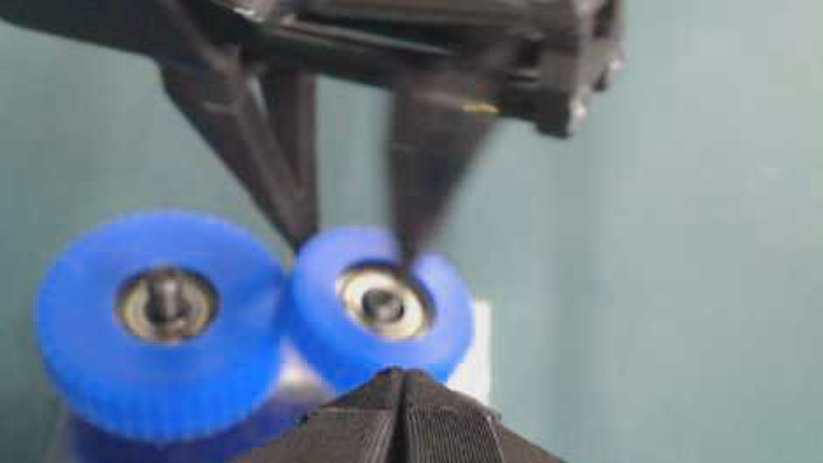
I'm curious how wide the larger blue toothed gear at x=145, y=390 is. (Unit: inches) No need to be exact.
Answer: Just about 3 in.
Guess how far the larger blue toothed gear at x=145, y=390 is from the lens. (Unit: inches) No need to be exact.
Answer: 14 in, roughly.
